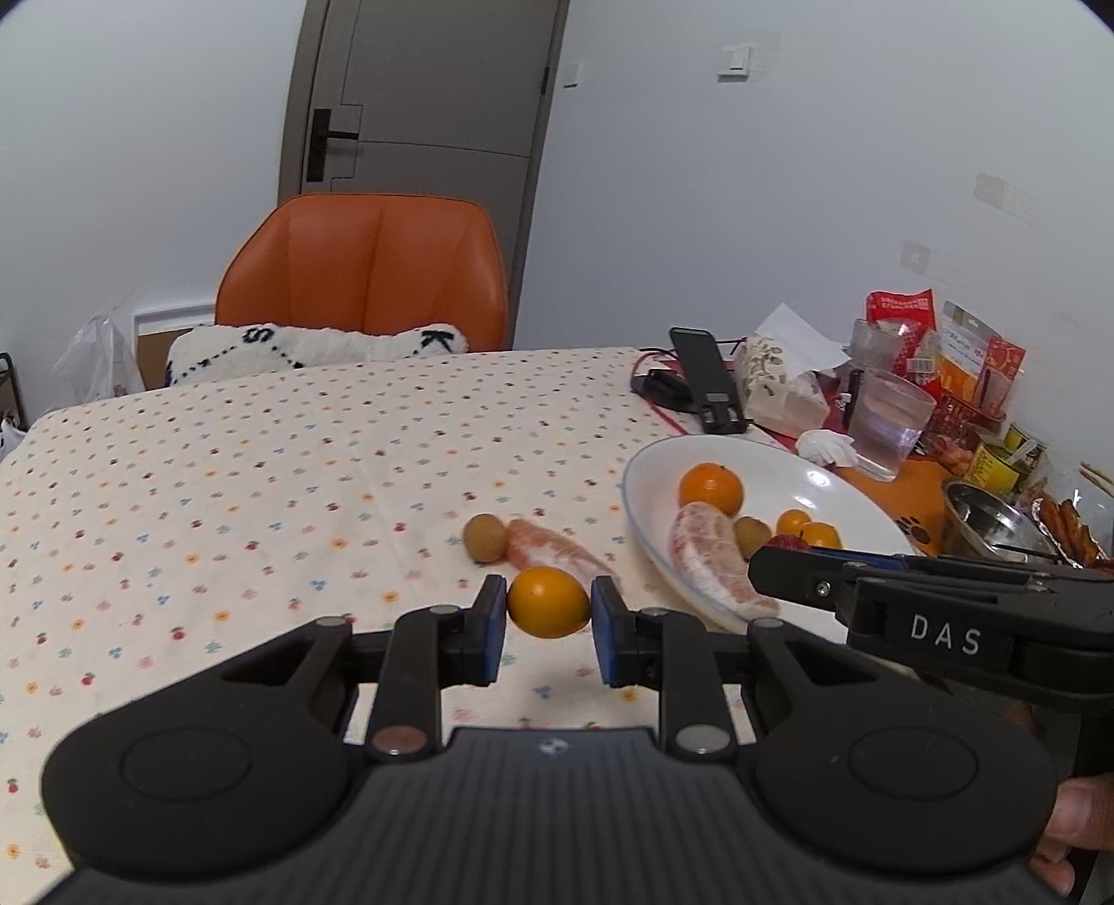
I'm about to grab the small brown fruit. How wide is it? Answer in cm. 2.5 cm
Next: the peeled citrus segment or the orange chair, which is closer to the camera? The peeled citrus segment
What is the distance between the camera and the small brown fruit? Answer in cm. 27.2 cm
